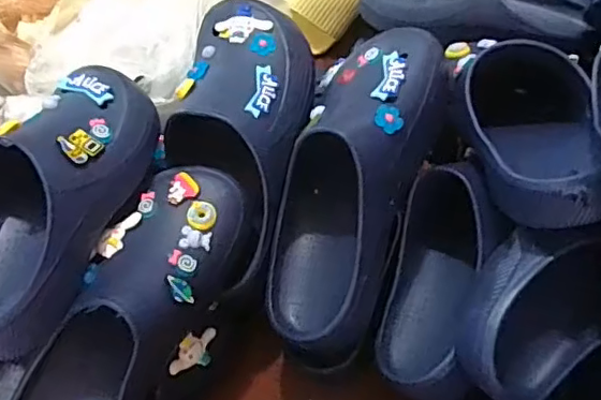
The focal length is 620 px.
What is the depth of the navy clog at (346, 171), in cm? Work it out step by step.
Endpoints: (412, 28), (294, 348)
True size ≈ 29.5 cm
Size in the image = √((412 - 294)² + (348 - 28)²) = 341 px
Depth = focal length × true size / size in the image = 620 × 29.5 / 341 = 53.6 cm
